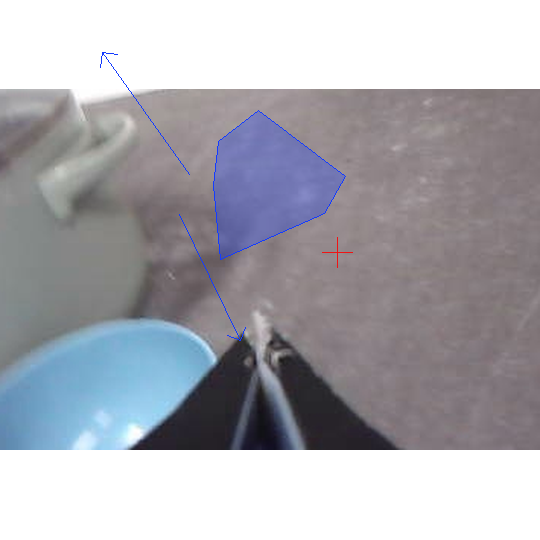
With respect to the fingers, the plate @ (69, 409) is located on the left.
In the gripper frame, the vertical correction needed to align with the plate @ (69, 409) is thirteen centimetres down.
